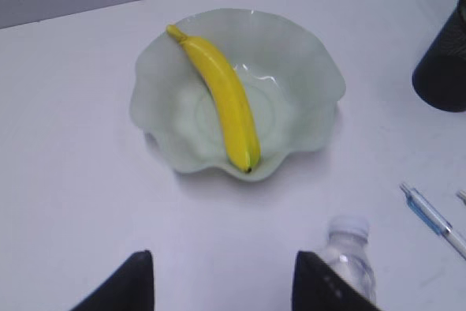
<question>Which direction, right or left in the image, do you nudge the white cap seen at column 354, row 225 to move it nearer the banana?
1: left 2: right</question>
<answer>1</answer>
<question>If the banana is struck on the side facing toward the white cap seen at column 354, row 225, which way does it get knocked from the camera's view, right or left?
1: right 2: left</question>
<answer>2</answer>
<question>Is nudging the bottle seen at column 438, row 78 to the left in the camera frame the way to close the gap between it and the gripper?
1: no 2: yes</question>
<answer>2</answer>
